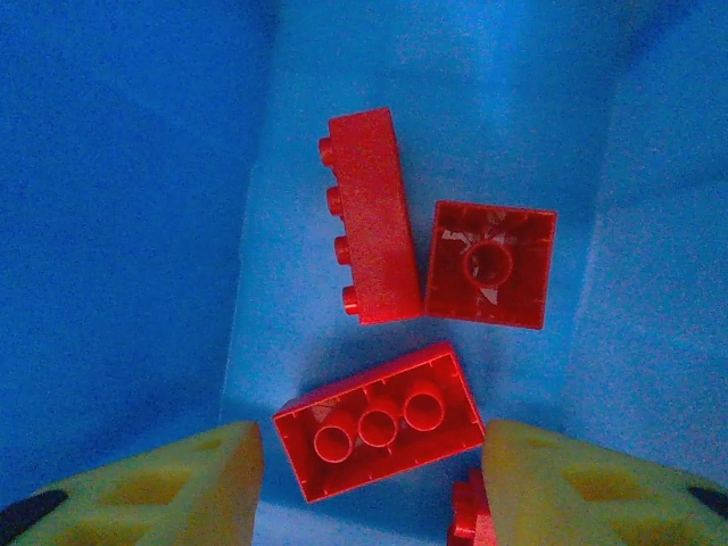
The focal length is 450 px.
So, is the upturned red brick seen at (382,421) more than 19mm away from the straight line the gripper's pointing along? Yes or no?

yes

so is the blue tray seen at (114,229) more than 200mm from the fingertips in a straight line or what? Yes or no?

no

